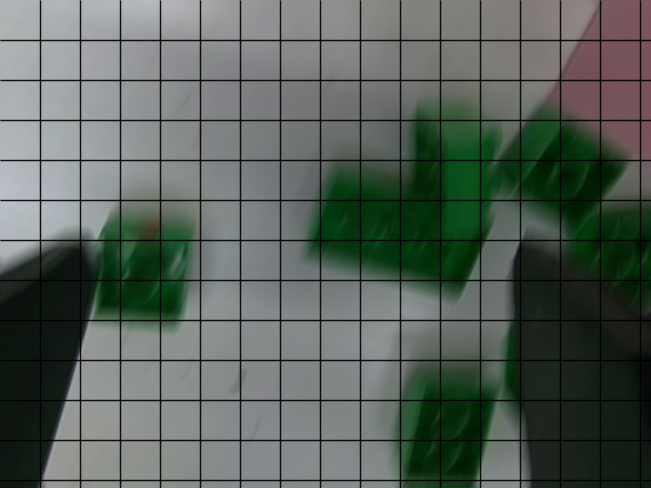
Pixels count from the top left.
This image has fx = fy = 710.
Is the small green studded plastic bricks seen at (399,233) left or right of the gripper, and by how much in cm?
Right 4.0cm
